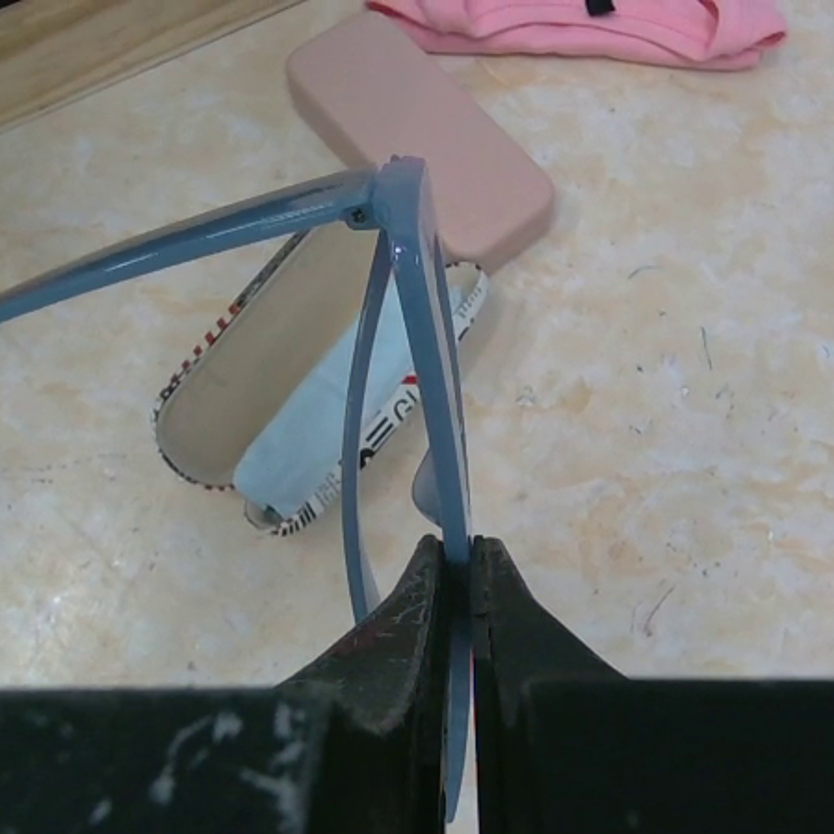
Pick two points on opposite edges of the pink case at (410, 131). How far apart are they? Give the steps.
Actual size ≈ 16.5 cm
Opposite edges: (314, 40), (529, 245)
Apparent size = √((529 − 314)² + (245 − 40)²) = 297 px
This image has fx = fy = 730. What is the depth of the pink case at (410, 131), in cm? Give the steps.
Distance = focal length × actual size ÷ apparent size = 730 × 16.5 ÷ 297 = 40.6 cm
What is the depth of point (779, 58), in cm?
44.8
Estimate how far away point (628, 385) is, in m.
0.38
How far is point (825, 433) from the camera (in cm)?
37.6
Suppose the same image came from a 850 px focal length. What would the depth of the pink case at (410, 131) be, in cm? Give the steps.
Distance = focal length × actual size ÷ apparent size = 850 × 16.5 ÷ 297 = 47.2 cm
